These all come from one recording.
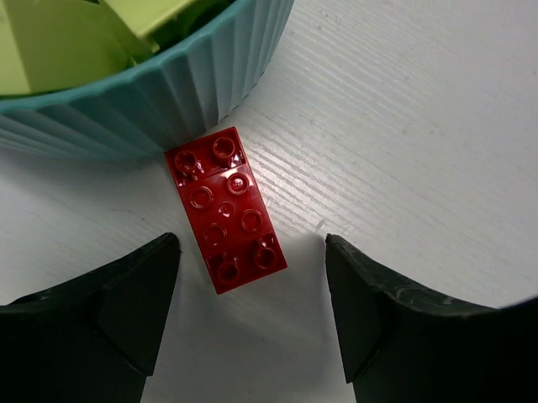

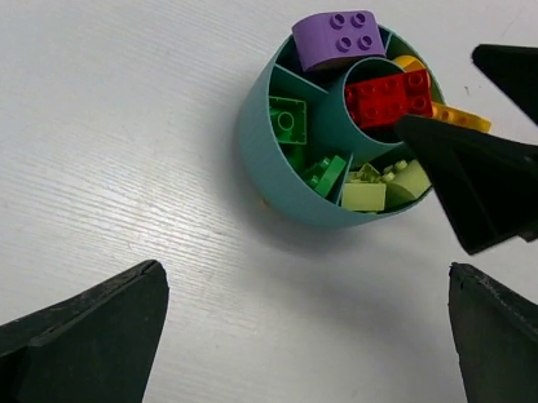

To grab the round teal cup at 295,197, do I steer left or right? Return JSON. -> {"result": "left"}
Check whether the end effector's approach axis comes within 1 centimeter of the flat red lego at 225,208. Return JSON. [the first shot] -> {"result": false}
